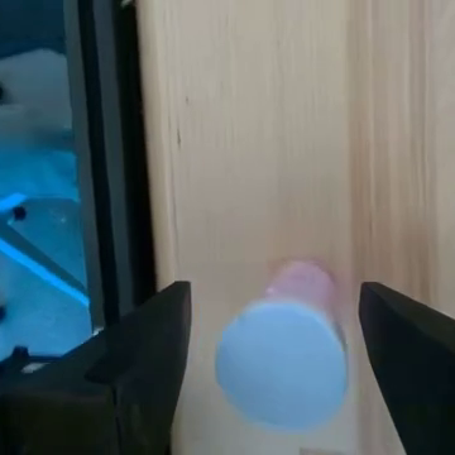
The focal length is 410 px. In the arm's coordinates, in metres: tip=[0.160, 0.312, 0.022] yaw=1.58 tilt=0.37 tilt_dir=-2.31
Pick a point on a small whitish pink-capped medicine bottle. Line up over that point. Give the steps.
Small whitish pink-capped medicine bottle: pixel (279, 362)
Spot straight below the gripper: (285, 293)
Gap right in the picture: about 0.004 m
Gap up in the picture: about -0.007 m
Picture right, in the arm's axes = (cos(yaw), sin(yaw)) = (cos(1.58), sin(1.58)) = (-0.009, 1.000)
Picture up, in the arm's axes = (-sin(yaw), cos(yaw)) = (-1.000, -0.009)
Move = gap right * picture right + gap up * picture up = 0.004 * (-0.009, 1.000) + (-0.007) * (-1.000, -0.009) = (0.007, 0.004) m
New position = tip + move = (0.160, 0.312) + (0.007, 0.004) = (0.167, 0.316) m
Length of the move = sqrt(0.007^2 + 0.004^2) = 0.008 m
Lined up already (within 0.02 m)? 0.008 < 0.02, so yes
